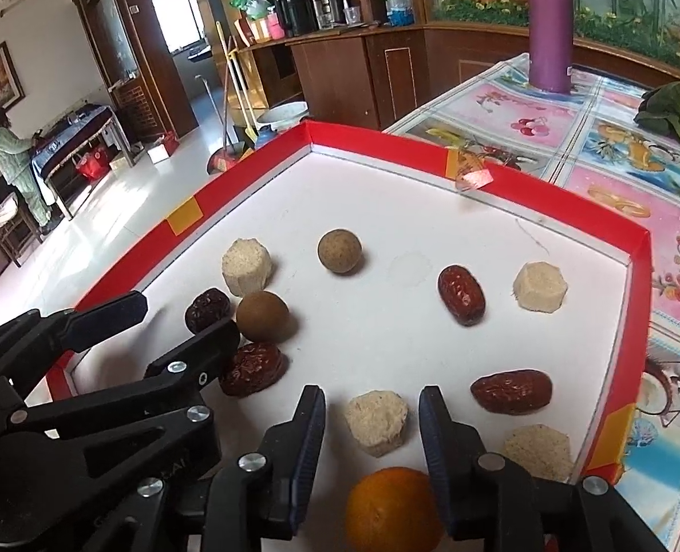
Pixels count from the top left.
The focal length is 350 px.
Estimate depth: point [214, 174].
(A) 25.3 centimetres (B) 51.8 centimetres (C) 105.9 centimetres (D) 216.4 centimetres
D
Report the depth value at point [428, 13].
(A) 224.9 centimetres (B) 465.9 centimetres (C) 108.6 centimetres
C
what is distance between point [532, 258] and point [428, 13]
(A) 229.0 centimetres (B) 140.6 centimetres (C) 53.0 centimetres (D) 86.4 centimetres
B
